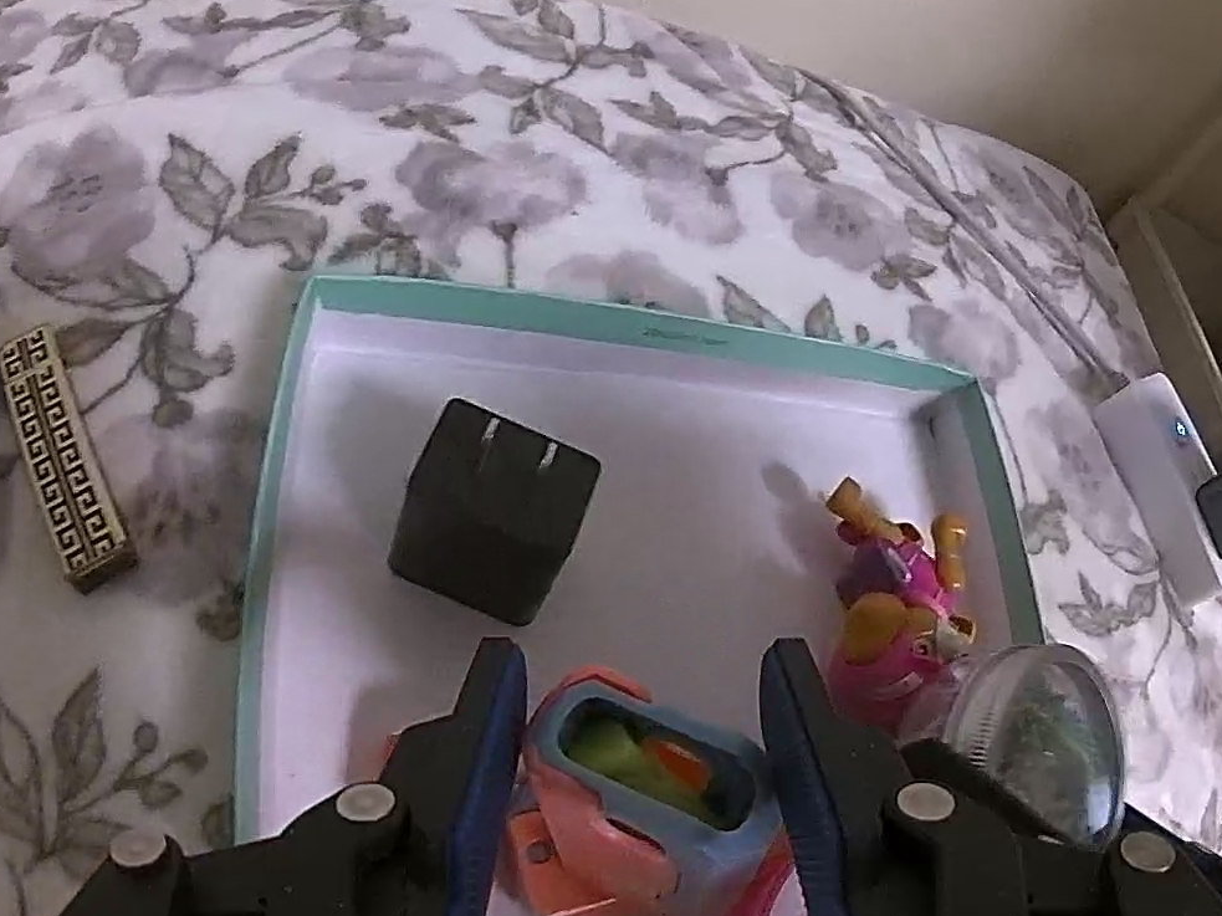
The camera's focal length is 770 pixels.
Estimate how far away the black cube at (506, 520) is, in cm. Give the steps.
Actual size: about 3.7 cm
Edges: (409, 478), (571, 549)
Size in the image = sqrt((571 - 409)^2 + (549 - 478)^2) = 177 px
Distance from the camera = focal length * actual size / size in the image = 770 * 3.7 / 177 = 16.1 cm
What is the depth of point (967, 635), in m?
0.23
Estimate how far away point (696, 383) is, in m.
0.25
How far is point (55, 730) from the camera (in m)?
0.14
